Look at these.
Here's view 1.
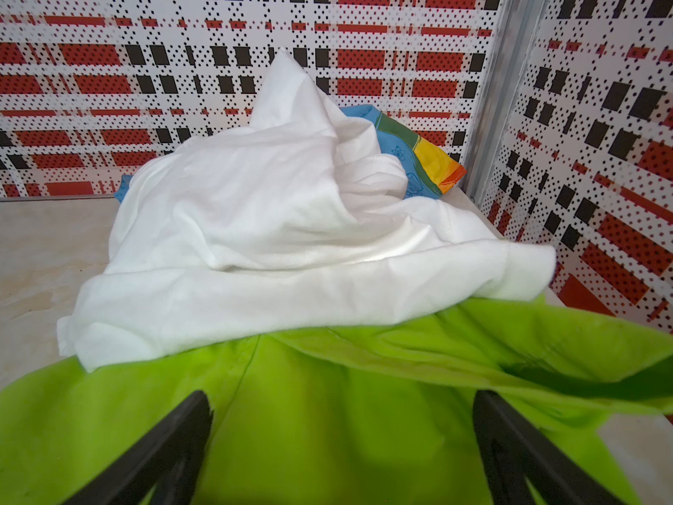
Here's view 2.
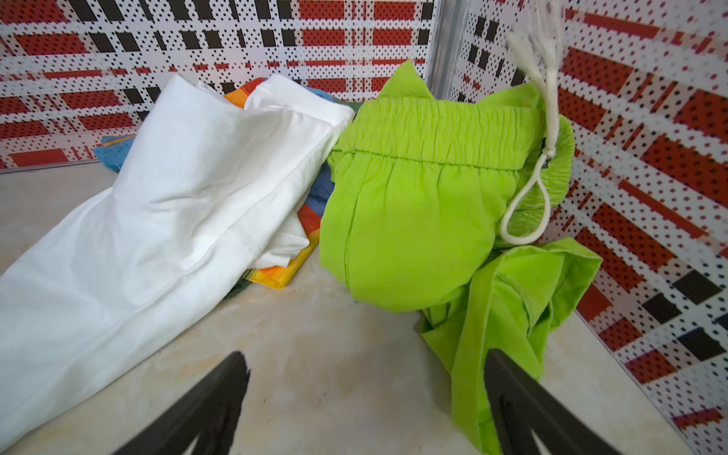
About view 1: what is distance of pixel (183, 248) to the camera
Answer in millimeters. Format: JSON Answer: {"value_mm": 146}
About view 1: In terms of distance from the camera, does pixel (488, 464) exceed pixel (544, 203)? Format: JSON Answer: {"value": false}
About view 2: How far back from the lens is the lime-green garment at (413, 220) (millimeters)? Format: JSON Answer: {"value_mm": 187}
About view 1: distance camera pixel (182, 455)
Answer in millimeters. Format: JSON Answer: {"value_mm": 87}
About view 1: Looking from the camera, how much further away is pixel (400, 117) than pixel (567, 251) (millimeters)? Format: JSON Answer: {"value_mm": 119}
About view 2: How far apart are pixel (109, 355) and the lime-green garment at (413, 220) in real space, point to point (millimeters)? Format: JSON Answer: {"value_mm": 239}
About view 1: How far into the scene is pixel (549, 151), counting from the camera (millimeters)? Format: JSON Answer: {"value_mm": 343}
